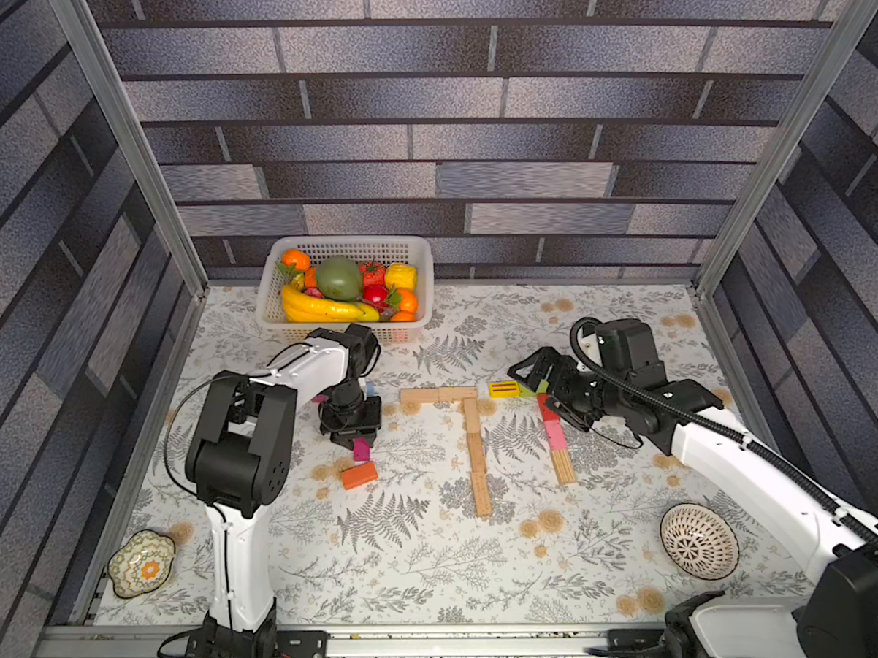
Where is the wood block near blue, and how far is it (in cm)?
(471, 407), 101.7 cm
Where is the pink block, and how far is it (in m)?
(556, 440), 0.974 m
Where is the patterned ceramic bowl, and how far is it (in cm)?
(145, 561), 83.9 cm
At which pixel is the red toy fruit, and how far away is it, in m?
(376, 275), 1.166 m
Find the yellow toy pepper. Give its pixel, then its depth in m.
(404, 276), 1.160 m
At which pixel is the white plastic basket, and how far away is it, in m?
(417, 250), 1.171 m
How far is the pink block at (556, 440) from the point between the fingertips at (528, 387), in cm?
19.6
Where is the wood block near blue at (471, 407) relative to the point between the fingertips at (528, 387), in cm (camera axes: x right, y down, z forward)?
-7.4, 5.9, 18.4
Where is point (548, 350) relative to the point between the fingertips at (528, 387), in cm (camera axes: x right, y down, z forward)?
1.1, -6.2, -8.8
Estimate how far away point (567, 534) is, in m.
0.875
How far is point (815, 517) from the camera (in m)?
0.455
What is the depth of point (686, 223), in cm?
116.4
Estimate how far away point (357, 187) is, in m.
1.090
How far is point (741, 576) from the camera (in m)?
0.828
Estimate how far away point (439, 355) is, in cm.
110.6
